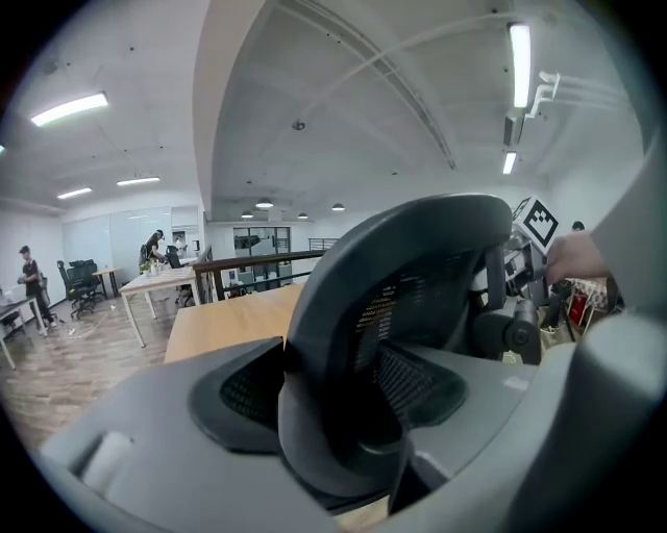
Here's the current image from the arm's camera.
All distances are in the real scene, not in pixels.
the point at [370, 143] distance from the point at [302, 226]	5.11m.
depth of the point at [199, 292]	1.02m.
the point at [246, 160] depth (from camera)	3.51m.
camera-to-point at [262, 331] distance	0.67m.
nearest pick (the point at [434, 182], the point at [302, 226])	The point at [434, 182].
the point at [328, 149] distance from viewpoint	3.50m.
